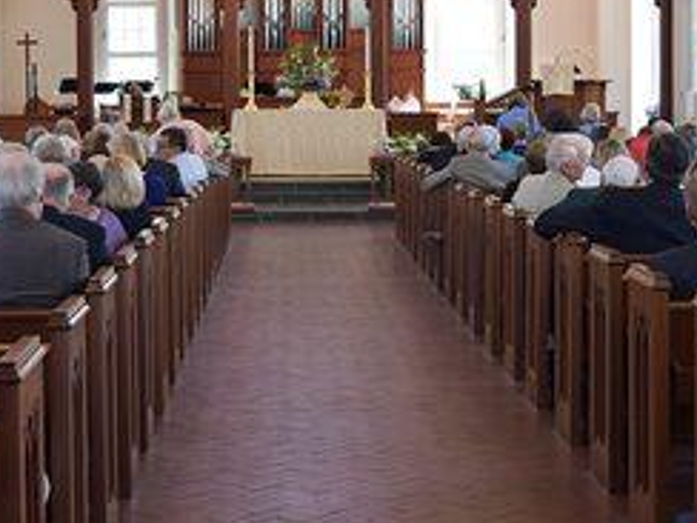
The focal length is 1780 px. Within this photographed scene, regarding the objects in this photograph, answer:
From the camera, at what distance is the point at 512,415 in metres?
8.06

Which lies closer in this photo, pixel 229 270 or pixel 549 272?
pixel 549 272

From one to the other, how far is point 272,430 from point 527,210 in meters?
2.33

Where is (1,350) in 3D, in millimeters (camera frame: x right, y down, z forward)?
(-934, 238, 4809)

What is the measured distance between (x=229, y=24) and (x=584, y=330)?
46.3 ft

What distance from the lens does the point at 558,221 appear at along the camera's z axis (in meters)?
7.91

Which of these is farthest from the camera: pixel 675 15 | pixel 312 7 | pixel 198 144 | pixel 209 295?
pixel 312 7

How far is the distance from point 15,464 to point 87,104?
16817mm

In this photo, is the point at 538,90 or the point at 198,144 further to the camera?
the point at 538,90

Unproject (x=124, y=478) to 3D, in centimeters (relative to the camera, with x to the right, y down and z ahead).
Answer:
(-83, 80, 663)

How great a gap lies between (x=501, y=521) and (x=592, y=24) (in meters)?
21.1

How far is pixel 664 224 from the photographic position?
24.6ft

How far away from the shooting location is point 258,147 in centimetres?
2053

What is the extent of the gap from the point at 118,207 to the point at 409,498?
306 centimetres

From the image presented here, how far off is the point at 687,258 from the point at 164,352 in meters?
3.21

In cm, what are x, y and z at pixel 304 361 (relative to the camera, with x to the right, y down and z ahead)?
(-24, 53, 957)

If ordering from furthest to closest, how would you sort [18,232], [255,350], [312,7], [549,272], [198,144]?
[312,7] > [198,144] > [255,350] > [549,272] > [18,232]

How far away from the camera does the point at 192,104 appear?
22.8m

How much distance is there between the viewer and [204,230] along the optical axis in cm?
1208

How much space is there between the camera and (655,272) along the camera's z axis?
19.3ft

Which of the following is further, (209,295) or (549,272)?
(209,295)

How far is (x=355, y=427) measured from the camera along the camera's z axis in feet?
25.5

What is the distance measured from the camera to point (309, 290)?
42.1 ft
